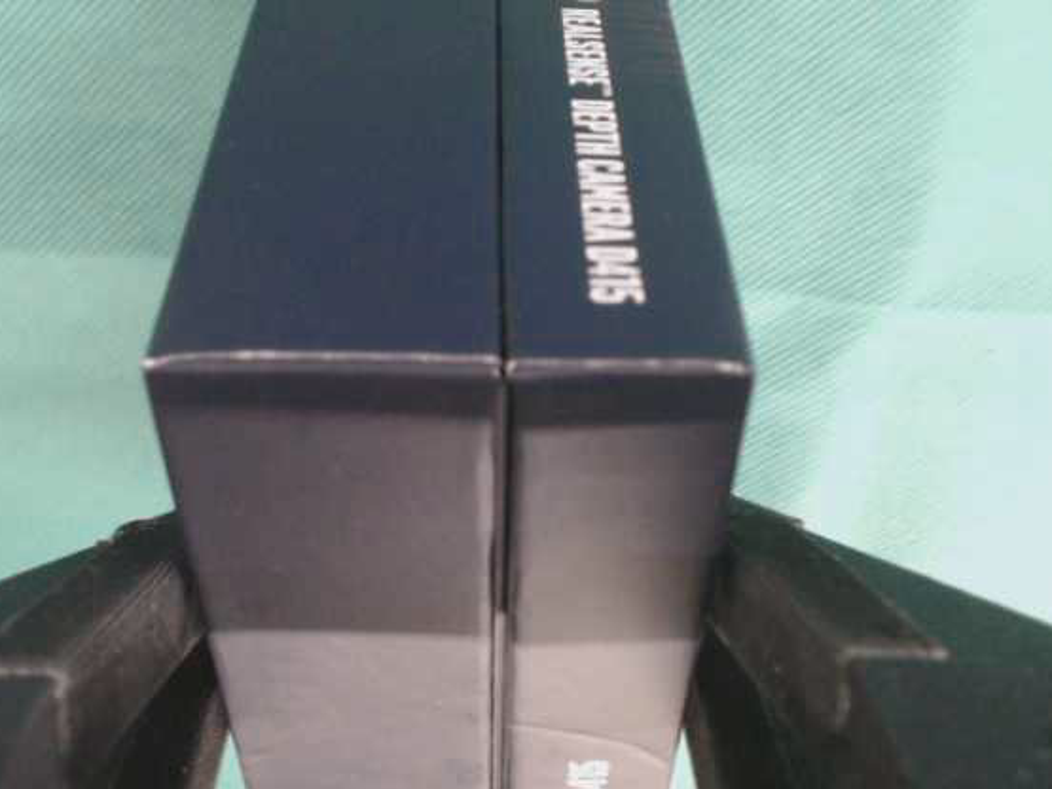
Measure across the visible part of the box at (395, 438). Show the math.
True span ~ 4.8 cm
Edges: (160, 438), (740, 438)
Span in the image = 740 - 160 = 580 px
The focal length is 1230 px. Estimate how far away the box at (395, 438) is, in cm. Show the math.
Depth = focal length * true span / span in the image = 1230 * 4.8 / 580 = 10.2 cm
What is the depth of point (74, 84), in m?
0.208
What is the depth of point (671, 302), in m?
0.105
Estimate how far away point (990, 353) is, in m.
0.227
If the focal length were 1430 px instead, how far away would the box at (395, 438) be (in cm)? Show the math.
Depth = focal length * true span / span in the image = 1430 * 4.8 / 580 = 11.8 cm
